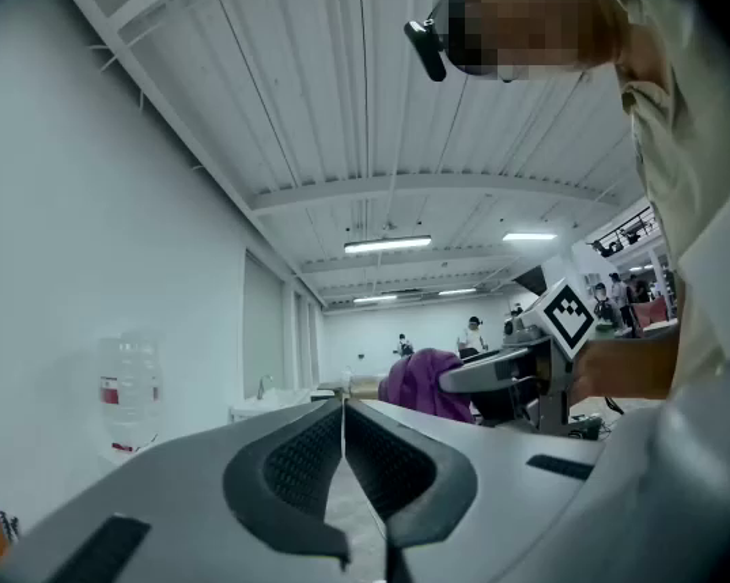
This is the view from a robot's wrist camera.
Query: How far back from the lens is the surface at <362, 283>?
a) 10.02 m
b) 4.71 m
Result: b
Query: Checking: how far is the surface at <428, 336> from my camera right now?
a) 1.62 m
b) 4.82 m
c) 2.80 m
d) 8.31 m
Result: b
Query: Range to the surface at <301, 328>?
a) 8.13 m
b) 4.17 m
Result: b
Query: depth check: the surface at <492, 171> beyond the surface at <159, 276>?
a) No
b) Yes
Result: b
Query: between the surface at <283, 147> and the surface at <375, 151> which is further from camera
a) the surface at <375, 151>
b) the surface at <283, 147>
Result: a
